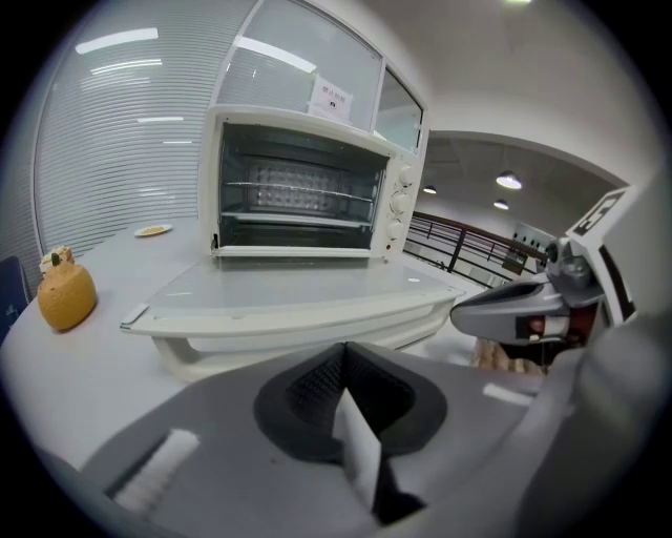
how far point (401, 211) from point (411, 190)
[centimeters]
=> 6 cm
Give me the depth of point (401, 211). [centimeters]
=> 33 cm
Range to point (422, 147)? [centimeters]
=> 153 cm
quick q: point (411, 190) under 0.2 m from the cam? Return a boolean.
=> false
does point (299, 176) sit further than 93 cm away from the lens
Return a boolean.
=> false
